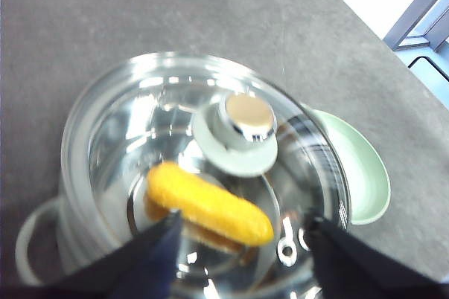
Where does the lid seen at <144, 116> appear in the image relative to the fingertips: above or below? Above
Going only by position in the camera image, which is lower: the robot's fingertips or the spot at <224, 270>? The spot at <224, 270>
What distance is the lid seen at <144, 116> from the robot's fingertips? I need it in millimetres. 217 millimetres
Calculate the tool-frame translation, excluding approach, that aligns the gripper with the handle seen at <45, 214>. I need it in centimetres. Left: 13.2 centimetres; down: 4.7 centimetres
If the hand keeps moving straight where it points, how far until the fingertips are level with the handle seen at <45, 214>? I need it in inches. 3.2 inches
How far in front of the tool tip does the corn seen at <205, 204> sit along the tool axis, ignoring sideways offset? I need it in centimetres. 16.6 centimetres
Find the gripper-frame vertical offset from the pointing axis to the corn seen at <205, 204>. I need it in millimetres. Down: 86 millimetres
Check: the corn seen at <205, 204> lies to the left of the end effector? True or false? True
